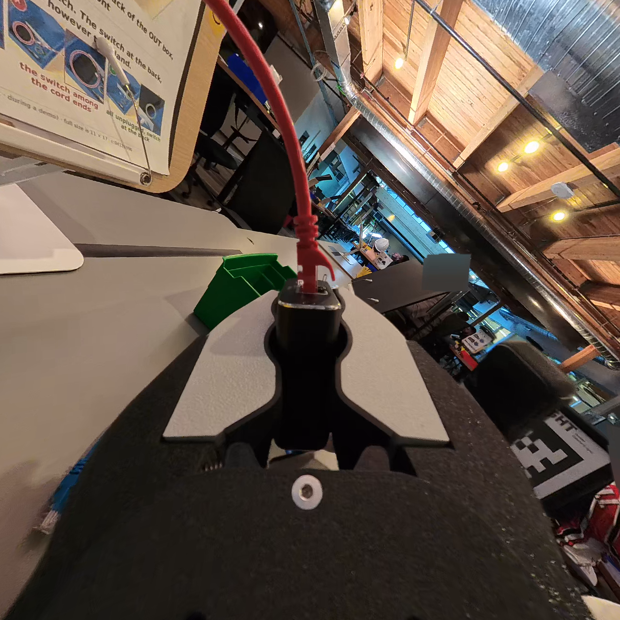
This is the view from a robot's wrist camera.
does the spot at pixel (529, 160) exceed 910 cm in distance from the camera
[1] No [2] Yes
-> 1
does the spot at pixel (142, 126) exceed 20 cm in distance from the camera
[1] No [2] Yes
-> 2
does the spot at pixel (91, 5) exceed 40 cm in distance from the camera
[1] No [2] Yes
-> 1
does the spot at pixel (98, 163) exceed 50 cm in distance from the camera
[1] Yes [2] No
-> 2
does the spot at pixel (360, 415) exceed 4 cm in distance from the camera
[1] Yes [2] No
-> 1
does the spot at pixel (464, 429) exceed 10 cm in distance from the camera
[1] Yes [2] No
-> 2
